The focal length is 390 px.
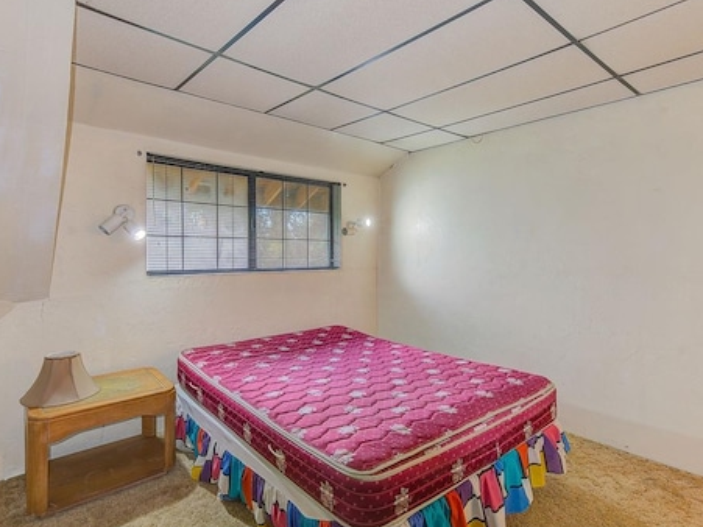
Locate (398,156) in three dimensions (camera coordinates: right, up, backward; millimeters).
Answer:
(463, 1077, -3943)

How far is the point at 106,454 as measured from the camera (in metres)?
2.44

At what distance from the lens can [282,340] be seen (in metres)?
3.16

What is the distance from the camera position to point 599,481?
233 cm

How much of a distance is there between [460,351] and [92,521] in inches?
112

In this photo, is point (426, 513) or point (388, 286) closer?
point (426, 513)

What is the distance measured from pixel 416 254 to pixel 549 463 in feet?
7.04

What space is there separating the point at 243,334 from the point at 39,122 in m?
2.10

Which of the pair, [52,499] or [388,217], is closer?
[52,499]

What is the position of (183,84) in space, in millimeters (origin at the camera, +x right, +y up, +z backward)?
(-996, 1053, -2269)

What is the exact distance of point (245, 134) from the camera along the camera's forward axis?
9.77 ft

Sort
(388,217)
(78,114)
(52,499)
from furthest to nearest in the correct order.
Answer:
(388,217)
(78,114)
(52,499)

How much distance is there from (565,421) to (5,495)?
3.57m

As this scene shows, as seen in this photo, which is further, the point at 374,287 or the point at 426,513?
the point at 374,287

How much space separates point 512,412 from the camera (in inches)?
77.5

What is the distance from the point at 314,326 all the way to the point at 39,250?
224cm

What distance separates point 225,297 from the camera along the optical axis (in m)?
3.15

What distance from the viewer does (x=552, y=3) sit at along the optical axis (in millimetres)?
1570

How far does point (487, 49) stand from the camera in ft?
6.25

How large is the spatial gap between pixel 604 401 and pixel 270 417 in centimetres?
232

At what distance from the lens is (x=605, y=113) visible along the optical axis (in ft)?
8.87

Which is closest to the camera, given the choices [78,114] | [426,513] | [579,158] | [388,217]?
[426,513]

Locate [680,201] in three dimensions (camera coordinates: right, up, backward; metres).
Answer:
(2.00, 0.38, -2.44)
